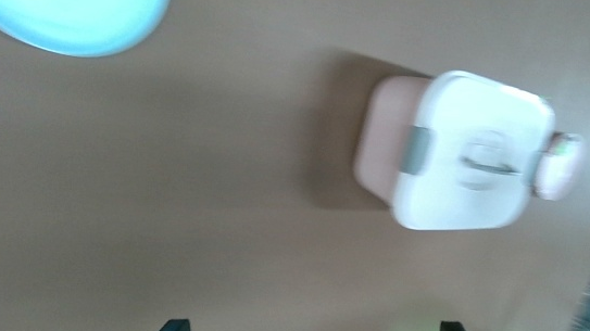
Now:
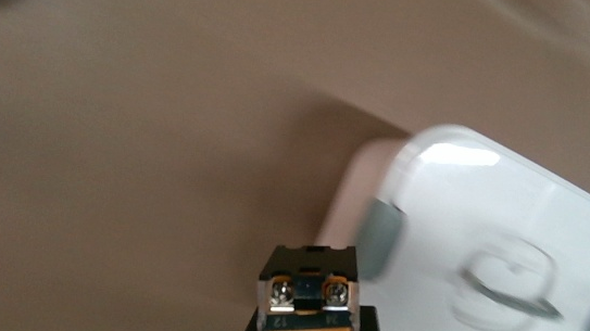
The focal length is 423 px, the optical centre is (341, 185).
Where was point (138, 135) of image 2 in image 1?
[239, 108]
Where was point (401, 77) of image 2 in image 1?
[396, 28]
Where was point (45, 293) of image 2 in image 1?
[199, 227]
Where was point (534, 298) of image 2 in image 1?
[499, 164]
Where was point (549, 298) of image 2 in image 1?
[507, 162]
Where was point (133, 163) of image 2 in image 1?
[239, 128]
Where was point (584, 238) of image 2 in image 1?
[523, 122]
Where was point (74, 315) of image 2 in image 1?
[218, 237]
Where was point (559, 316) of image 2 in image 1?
[512, 171]
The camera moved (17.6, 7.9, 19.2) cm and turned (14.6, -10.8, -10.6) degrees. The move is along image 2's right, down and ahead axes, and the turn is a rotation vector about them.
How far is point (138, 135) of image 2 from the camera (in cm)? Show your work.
Same point in image 1: (239, 108)
Lens distortion: small
Without the rotation = (239, 108) rotated by (-14.6, 10.8, 10.6) degrees = (327, 207)
Parallax in x = 327 - 138 = 189 px
Pixels from centre = 327 - 341 = -14 px
Depth = (focal length · move right - pixels from centre · move ahead) / parallax = (423 · 17.6 - (-14) · 19.2) / 189 = (7444.8 - (-268.8)) / 189 = 7713.6 / 189 = 40.8 cm
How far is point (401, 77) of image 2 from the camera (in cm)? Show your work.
Same point in image 1: (396, 28)
Lens distortion: small
Without the rotation = (396, 28) rotated by (-14.6, 10.8, 10.6) degrees = (493, 157)
Parallax in x = 493 - 401 = 92 px
Pixels from centre = 493 - 341 = 152 px
Depth = (focal length · move right - pixels from centre · move ahead) / parallax = (423 · 17.6 - 152 · 19.2) / 92 = (7444.8 - 2918.4) / 92 = 4526.4 / 92 = 49.2 cm
